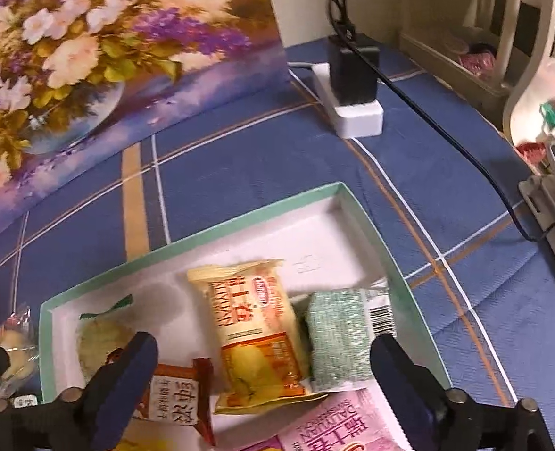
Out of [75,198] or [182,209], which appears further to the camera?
[75,198]

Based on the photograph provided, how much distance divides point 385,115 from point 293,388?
0.942 ft

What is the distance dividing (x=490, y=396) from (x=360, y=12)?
22.02 inches

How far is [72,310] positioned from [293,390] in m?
0.213

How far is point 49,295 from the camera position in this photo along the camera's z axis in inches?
9.41

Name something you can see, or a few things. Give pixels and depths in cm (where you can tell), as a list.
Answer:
- green packet (336, 336): 15.7 cm
- floral painting (68, 39): 21.4 cm
- stand (544, 213)
- black charger (351, 81): 24.3 cm

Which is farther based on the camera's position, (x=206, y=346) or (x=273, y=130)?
(x=273, y=130)

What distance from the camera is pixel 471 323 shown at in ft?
0.568

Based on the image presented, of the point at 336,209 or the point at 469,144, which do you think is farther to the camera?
the point at 469,144

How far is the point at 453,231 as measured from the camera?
0.703 ft

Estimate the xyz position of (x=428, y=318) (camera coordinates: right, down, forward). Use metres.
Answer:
(0.110, 0.064, 0.181)

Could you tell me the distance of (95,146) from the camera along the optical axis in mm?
319

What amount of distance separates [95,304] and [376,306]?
9.10 inches

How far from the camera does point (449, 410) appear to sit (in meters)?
0.057

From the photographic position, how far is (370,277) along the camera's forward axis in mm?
203

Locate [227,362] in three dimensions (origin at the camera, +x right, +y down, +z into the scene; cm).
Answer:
(-2.9, 7.9, 15.3)

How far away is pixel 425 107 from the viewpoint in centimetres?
30.0

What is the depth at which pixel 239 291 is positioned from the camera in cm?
17.0
